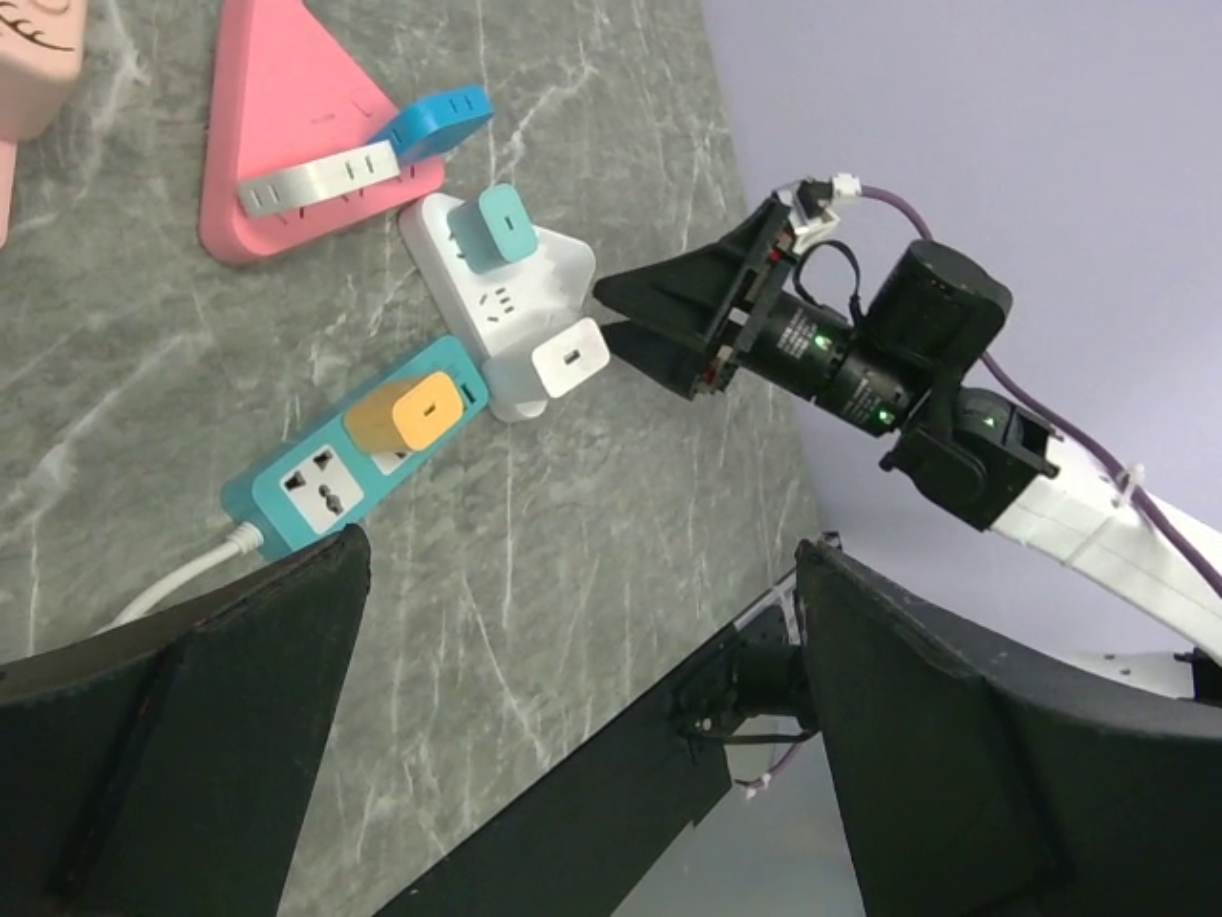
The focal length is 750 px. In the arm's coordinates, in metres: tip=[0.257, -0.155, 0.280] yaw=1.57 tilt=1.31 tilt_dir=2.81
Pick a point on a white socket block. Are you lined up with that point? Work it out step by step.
White socket block: pixel (516, 314)
Spot straight below the gripper: (111, 609)
Gap right in the image: about 0.185 m
Gap up in the image: about 0.198 m
Image right, in the arm's axes = (cos(yaw), sin(yaw)) = (cos(1.57), sin(1.57)) = (0.001, 1.000)
Image up, in the arm's axes = (-sin(yaw), cos(yaw)) = (-1.000, 0.001)
Move = gap right * image right + gap up * image up = 0.185 * (0.001, 1.000) + 0.198 * (-1.000, 0.001) = (-0.198, 0.185) m
Goal = tip + move = (0.257, -0.155) + (-0.198, 0.185) = (0.059, 0.030) m
Length of the move = sqrt((-0.198)^2 + 0.185^2) = 0.271 m
Lined up (within 0.02 m)? 0.271 >= 0.02, so no
